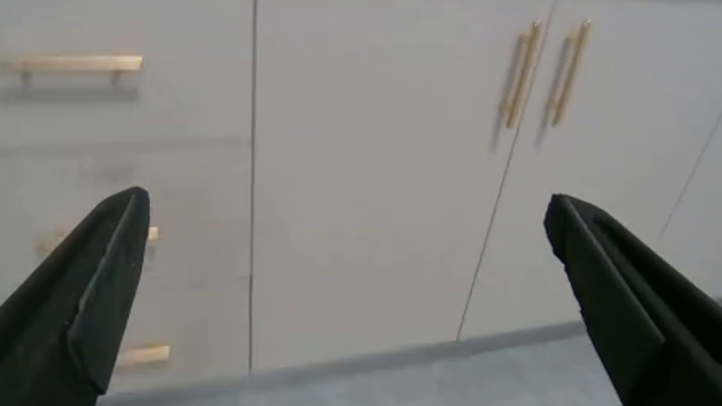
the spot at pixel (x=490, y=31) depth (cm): 71
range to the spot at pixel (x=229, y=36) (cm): 59
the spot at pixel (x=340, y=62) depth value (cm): 65
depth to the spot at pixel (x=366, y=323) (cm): 92
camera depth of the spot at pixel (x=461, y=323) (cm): 102
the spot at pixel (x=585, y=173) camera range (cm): 91
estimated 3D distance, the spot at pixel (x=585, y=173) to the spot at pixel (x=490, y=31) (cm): 34
